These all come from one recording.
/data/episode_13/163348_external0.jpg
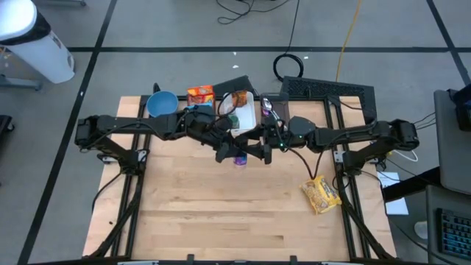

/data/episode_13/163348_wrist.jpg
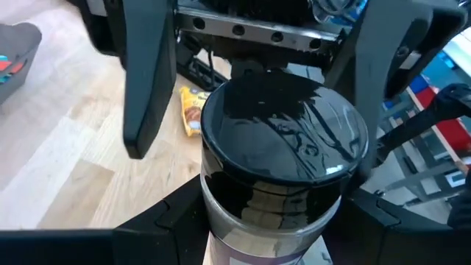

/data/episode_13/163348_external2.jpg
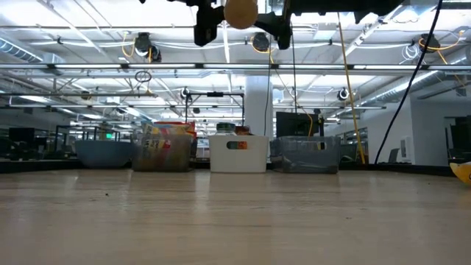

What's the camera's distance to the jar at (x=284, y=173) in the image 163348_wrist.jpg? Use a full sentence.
Relative to the camera, the jar at (x=284, y=173) in the image 163348_wrist.jpg sits at a depth of 50 millimetres.
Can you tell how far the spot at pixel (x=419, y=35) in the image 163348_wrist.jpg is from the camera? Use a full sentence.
Relative to the camera, the spot at pixel (x=419, y=35) in the image 163348_wrist.jpg sits at a depth of 104 millimetres.
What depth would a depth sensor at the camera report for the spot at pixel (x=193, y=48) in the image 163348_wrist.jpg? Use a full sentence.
The depth of the spot at pixel (x=193, y=48) in the image 163348_wrist.jpg is 531 millimetres.
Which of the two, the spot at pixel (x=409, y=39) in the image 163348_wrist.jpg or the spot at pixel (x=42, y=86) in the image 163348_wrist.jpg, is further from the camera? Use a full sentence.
Checking the spot at pixel (x=409, y=39) in the image 163348_wrist.jpg against the spot at pixel (x=42, y=86) in the image 163348_wrist.jpg, the farther from the camera turns out to be the spot at pixel (x=42, y=86) in the image 163348_wrist.jpg.
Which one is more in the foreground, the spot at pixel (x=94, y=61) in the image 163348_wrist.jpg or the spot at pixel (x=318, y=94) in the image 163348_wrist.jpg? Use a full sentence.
Comparing the spot at pixel (x=94, y=61) in the image 163348_wrist.jpg and the spot at pixel (x=318, y=94) in the image 163348_wrist.jpg, the smaller distance from the camera belongs to the spot at pixel (x=318, y=94) in the image 163348_wrist.jpg.
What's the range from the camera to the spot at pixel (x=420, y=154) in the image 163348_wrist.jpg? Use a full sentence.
Along the camera's viewing axis, the spot at pixel (x=420, y=154) in the image 163348_wrist.jpg is 3684 millimetres out.
